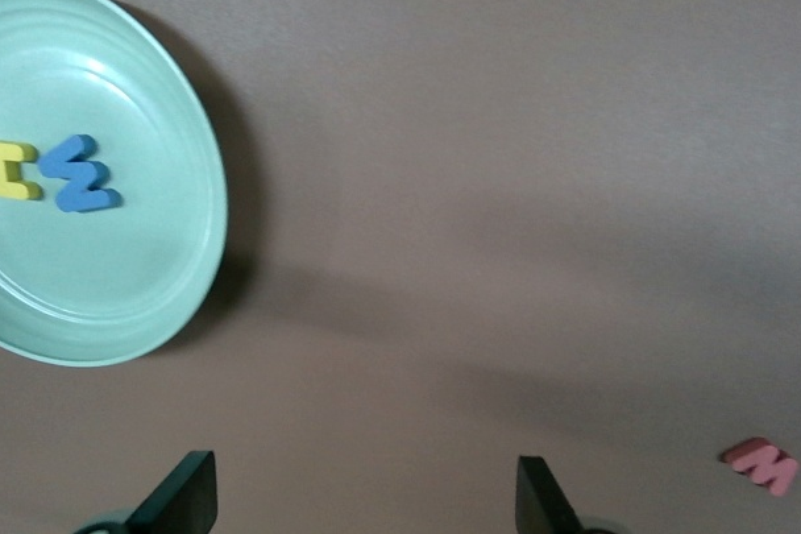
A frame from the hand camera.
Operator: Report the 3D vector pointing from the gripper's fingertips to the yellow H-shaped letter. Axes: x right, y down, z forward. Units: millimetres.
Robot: (-202, -133, 108)
